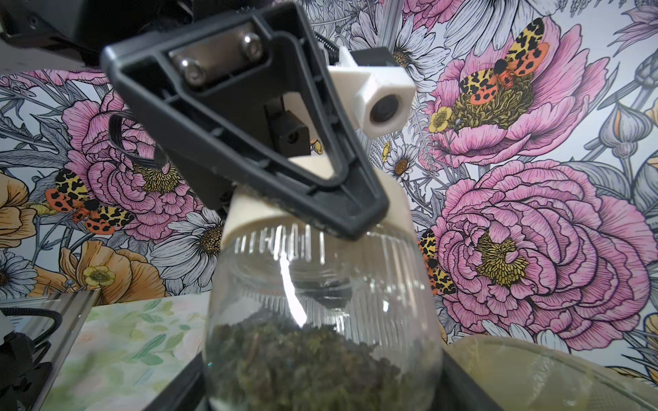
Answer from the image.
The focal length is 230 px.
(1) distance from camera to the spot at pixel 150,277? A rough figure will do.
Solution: 24 inches
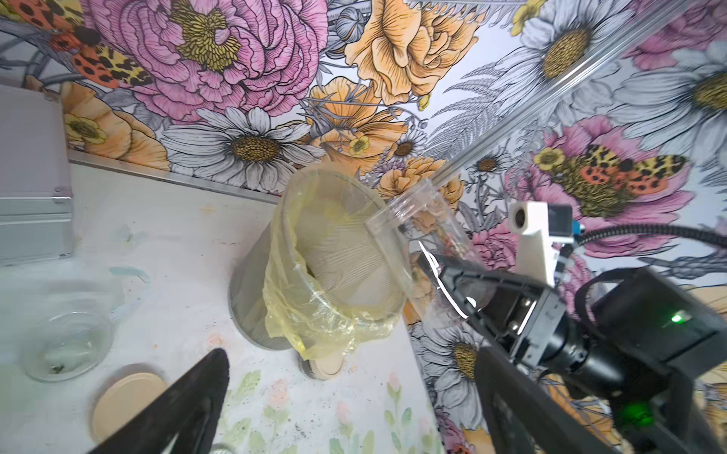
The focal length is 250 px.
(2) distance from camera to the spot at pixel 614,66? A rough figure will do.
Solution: 24 inches
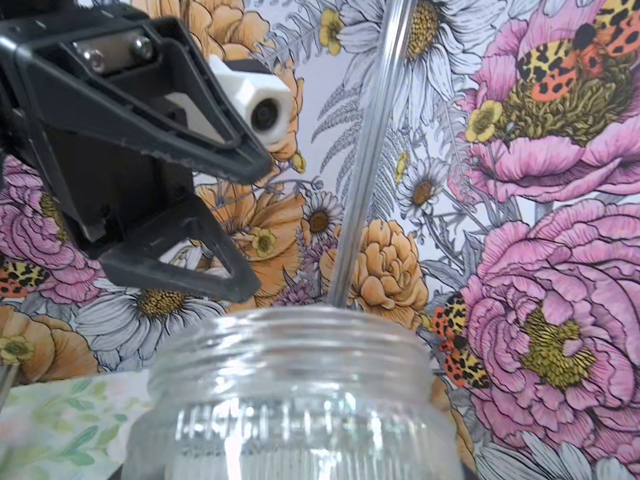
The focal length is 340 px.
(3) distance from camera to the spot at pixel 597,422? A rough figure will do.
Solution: 17 inches
